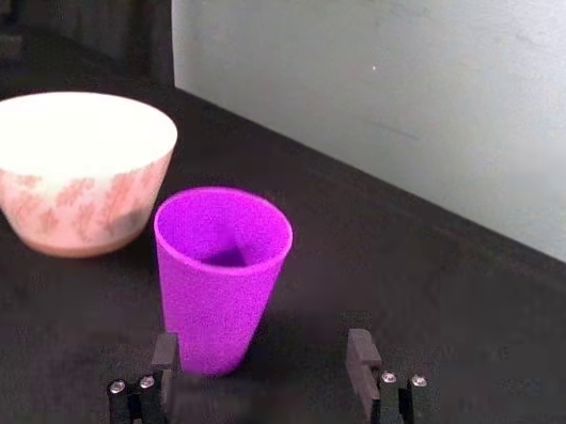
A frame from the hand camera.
Not the length, the width: how wide is the cup?
[A] 9 cm
[B] 6 cm
Answer: B
Estimate the actual length of the cup.
[A] 10 cm
[B] 6 cm
Answer: A
Find which of the cup and the bowl lies farther from the camera.
[A] the cup
[B] the bowl
Answer: B
Distance between the bowl near (69, 174) and the cup near (219, 276) please
[A] 8 cm
[B] 11 cm
Answer: B
